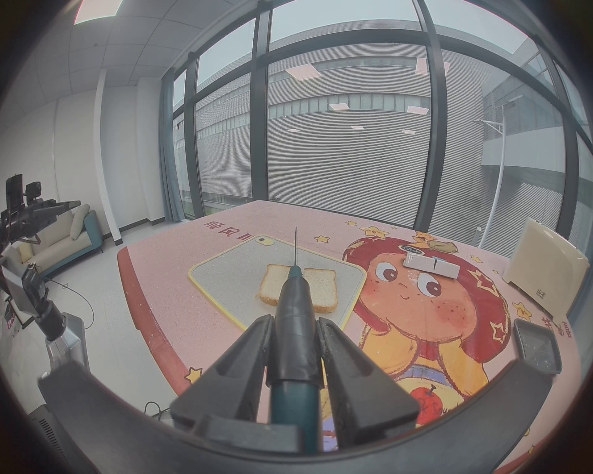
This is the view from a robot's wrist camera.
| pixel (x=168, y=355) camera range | 11.9 cm |
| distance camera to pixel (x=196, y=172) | 214.7 cm |
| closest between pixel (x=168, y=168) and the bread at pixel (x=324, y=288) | the bread at pixel (x=324, y=288) |
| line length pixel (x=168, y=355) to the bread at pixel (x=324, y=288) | 20.6 cm |
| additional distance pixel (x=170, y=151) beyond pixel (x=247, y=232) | 175.0 cm |
